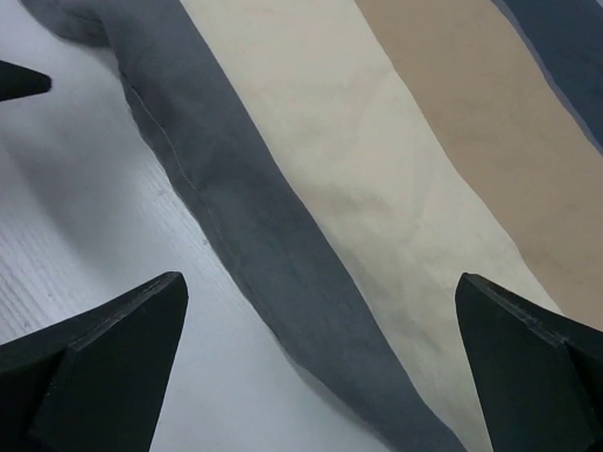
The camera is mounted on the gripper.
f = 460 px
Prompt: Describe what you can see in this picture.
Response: A piece of cloth with wide dark grey, cream, tan and dark blue-grey bands lies on a pale surface, with two black gripper fingers at the lower corners and a dark pointed tip at the left edge.

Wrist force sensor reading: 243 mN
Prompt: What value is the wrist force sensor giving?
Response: The wrist force sensor reads 243 mN.

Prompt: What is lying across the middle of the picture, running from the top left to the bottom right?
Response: A striped piece of cloth

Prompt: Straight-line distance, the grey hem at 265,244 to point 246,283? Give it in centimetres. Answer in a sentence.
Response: From the grey hem at 265,244 to point 246,283 it is 4.0 cm.

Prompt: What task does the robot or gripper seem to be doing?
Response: Handling cloth, perhaps folding it

